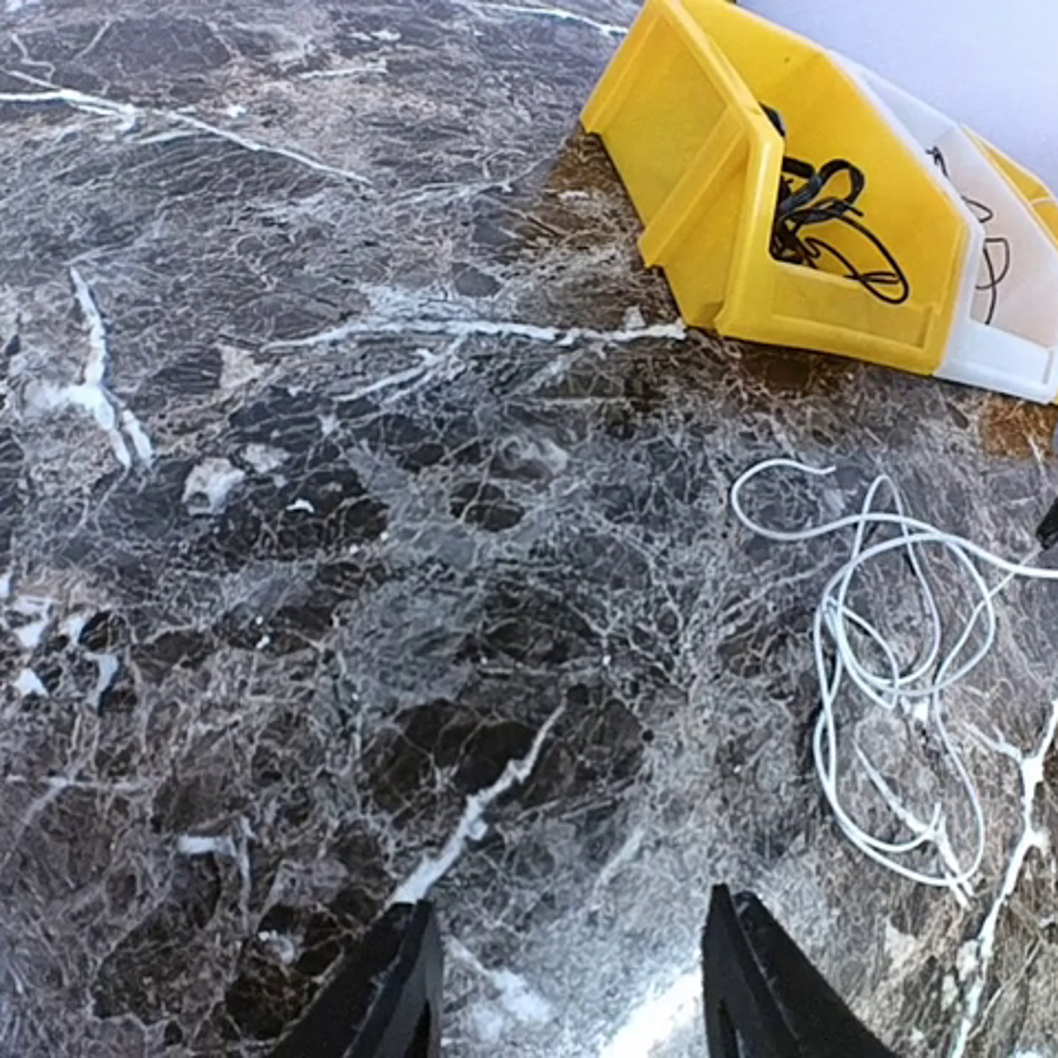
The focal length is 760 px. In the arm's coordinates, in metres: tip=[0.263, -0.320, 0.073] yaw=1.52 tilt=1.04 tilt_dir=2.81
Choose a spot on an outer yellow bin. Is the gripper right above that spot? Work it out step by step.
Outer yellow bin: pixel (695, 148)
Where the gripper would land: (446, 938)
Gap right in the image ≈ 0.058 m
Gap up in the image ≈ 0.248 m
Image right, in the arm's axes = (cos(yaw), sin(yaw)) = (cos(1.52), sin(1.52)) = (0.051, 0.999)
Image up, in the arm's axes = (-sin(yaw), cos(yaw)) = (-0.999, 0.051)
Move = gap right × image right + gap up × image up = 0.058 × (0.051, 0.999) + 0.248 × (-0.999, 0.051) = (-0.245, 0.071) m
New position = tip + move = (0.263, -0.320) + (-0.245, 0.071) = (0.018, -0.249) m
Length of the move = √((-0.245)² + 0.071²) = 0.255 m
Lined up (within 0.02 m)? 0.255 ≥ 0.02, so no
